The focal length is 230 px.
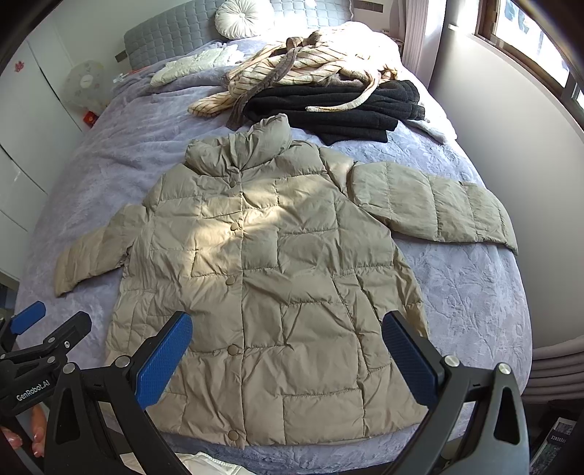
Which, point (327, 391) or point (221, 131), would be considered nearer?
point (327, 391)

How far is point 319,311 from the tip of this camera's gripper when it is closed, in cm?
17.5

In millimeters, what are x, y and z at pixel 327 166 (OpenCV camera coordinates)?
(77, -158, 407)

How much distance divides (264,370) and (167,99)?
114.0cm

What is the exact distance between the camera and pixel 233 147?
1.373 feet

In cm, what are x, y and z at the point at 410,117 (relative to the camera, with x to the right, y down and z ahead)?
(33.1, -35.6, 46.4)

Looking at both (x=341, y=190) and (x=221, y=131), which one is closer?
(x=341, y=190)

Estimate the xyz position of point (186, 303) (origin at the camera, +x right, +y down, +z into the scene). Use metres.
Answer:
(-0.150, 0.081, 0.301)

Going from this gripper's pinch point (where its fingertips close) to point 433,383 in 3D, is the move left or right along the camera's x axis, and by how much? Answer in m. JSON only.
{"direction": "right", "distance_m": 0.050}

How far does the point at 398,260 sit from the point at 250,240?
9.44 inches

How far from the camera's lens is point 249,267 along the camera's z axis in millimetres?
342

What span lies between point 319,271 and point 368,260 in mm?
77

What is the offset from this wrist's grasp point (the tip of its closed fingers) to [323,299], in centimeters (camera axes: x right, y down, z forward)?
(4.8, 3.2, 17.1)

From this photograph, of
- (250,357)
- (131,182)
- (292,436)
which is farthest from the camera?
(131,182)

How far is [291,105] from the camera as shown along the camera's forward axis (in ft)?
1.523

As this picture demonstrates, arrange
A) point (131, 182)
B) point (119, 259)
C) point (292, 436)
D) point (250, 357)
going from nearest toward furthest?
point (292, 436) → point (250, 357) → point (119, 259) → point (131, 182)

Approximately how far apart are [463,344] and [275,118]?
1.831 feet

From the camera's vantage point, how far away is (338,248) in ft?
1.104

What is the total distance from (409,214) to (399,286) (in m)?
0.129

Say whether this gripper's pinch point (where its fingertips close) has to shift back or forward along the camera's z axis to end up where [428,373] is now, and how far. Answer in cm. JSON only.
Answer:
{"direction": "back", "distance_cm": 6.8}

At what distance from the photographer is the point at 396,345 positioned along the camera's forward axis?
0.092 meters

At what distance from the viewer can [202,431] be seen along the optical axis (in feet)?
0.665

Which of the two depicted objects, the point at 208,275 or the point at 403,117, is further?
the point at 403,117

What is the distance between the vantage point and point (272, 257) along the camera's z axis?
0.345 meters

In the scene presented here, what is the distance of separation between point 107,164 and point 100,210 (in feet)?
0.884

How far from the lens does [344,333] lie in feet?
0.895

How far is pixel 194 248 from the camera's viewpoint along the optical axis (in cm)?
37.1
